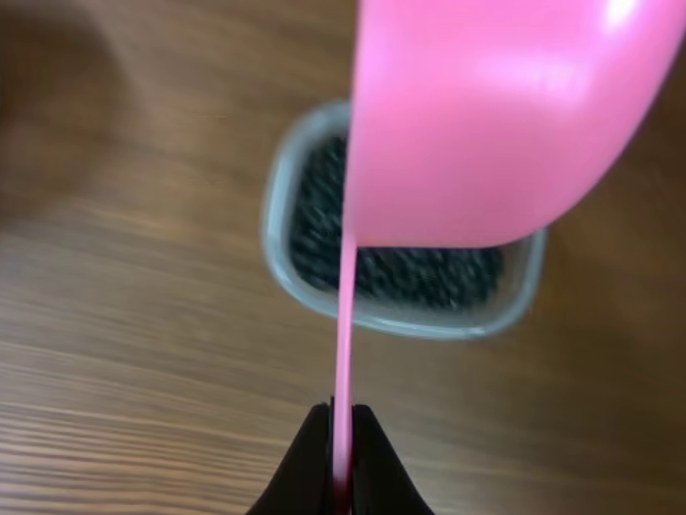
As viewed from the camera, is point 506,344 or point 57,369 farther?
point 506,344

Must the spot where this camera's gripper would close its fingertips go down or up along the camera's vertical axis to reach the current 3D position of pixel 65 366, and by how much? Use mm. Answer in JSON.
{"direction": "down", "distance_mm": 34}

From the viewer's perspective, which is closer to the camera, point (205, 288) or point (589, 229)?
point (205, 288)

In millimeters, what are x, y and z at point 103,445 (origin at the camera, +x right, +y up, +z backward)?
(-153, -120, -294)

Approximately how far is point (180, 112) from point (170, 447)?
0.717 feet

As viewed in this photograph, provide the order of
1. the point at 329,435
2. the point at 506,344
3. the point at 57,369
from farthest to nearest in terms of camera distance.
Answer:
1. the point at 506,344
2. the point at 57,369
3. the point at 329,435

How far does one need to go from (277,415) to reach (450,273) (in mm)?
151

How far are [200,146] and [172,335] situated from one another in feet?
0.409

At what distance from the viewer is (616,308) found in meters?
0.372

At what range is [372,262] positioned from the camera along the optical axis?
0.276 m

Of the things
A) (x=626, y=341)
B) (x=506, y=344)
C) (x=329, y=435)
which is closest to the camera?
(x=329, y=435)

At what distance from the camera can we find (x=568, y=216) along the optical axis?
36.1 centimetres

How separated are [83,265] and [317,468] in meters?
0.275

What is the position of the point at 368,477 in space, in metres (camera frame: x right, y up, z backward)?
(0.004, -0.031, -0.064)

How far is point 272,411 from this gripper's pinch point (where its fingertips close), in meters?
0.237

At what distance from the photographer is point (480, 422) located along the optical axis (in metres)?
0.349

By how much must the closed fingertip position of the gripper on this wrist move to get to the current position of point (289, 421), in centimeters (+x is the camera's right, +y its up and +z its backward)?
(-3.7, -7.8, -22.4)

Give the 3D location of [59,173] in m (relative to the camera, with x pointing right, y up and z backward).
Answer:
(-0.176, 0.052, -0.285)

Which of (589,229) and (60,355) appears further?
(589,229)

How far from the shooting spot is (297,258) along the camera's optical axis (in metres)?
0.263

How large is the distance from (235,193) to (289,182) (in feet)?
0.253

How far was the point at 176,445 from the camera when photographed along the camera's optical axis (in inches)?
11.95

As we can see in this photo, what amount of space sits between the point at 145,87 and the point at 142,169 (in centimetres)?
5.2

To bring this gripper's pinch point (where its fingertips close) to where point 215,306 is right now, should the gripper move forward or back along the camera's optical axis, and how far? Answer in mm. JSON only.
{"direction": "forward", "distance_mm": 212}

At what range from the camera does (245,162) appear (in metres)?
0.308

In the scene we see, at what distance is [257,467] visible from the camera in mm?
315

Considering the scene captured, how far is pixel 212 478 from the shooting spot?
1.013ft
